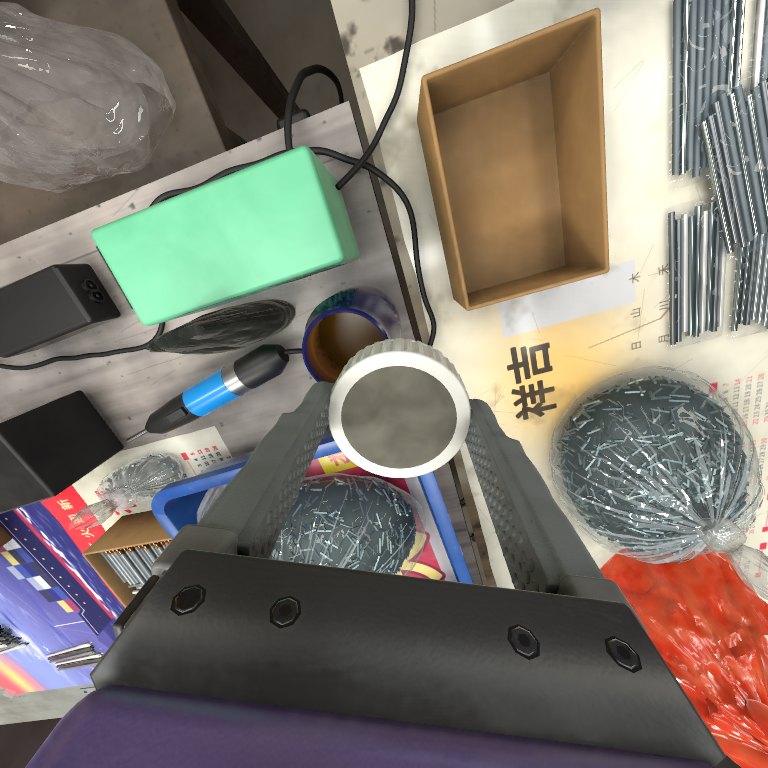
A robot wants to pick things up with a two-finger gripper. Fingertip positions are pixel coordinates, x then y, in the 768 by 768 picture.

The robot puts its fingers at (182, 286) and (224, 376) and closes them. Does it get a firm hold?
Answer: Yes

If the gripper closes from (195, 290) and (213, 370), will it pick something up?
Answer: Yes

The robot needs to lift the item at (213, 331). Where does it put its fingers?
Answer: [[187, 305], [218, 359]]

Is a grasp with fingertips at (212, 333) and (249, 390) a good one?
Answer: No

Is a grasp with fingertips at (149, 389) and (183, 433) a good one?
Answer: No

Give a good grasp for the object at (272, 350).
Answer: [[192, 364], [232, 416]]

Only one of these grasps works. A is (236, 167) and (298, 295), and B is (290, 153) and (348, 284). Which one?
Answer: A

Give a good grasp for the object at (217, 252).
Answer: [[231, 168], [288, 300]]

